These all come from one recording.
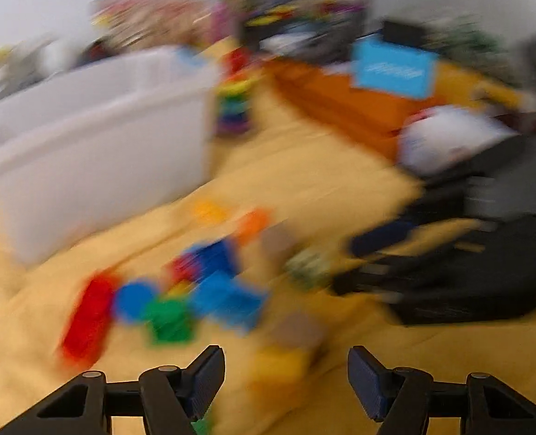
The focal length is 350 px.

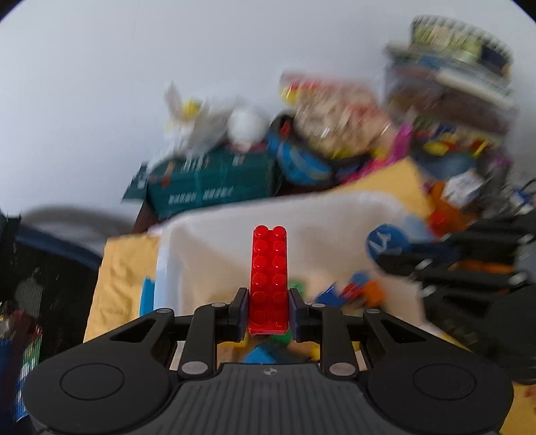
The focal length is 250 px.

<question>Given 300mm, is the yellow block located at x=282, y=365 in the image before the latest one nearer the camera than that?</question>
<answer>Yes</answer>
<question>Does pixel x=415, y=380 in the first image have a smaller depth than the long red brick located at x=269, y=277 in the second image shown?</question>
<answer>Yes</answer>
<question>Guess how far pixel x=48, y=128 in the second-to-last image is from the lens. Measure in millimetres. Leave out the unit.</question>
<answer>225</answer>
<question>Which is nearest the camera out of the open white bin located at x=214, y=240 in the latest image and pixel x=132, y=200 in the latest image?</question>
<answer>open white bin located at x=214, y=240 in the latest image</answer>
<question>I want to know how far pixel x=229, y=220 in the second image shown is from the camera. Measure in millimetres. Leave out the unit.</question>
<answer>255</answer>
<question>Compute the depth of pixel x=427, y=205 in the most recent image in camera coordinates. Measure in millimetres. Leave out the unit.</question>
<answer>400</answer>
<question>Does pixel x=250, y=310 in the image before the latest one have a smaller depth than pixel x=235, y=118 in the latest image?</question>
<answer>Yes</answer>
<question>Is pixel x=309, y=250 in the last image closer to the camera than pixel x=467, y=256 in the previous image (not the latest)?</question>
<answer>No</answer>
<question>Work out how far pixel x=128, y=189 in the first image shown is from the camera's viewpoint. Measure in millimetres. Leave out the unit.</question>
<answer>318</answer>
